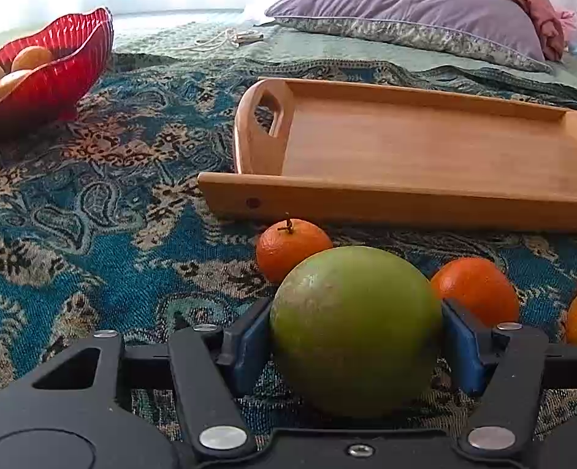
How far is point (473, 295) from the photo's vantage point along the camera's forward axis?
0.16 m

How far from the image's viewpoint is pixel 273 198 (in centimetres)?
25.0

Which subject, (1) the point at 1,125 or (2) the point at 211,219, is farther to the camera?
(1) the point at 1,125

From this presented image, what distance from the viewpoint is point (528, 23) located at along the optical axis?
0.88m

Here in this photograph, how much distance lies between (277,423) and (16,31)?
162.5 centimetres

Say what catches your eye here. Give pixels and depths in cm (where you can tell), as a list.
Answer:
- red glass bowl [38,78]
- green-yellow citrus fruit [357,330]: 11.8 cm
- tray [443,152]: 34.4 cm

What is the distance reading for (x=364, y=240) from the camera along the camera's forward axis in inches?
9.66

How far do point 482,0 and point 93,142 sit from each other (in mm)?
932

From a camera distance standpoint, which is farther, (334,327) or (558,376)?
(334,327)

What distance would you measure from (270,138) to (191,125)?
9.9cm

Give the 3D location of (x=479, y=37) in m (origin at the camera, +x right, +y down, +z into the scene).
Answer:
(0.404, -0.425, 0.861)

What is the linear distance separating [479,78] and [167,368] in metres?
0.65

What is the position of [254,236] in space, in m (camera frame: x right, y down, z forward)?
(-0.019, 0.001, 0.247)

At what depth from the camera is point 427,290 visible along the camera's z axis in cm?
12.8

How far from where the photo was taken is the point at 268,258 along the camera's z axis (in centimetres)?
20.1

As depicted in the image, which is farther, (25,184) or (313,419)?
(25,184)

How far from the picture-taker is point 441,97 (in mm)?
450

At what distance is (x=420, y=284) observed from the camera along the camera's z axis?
5.02 inches
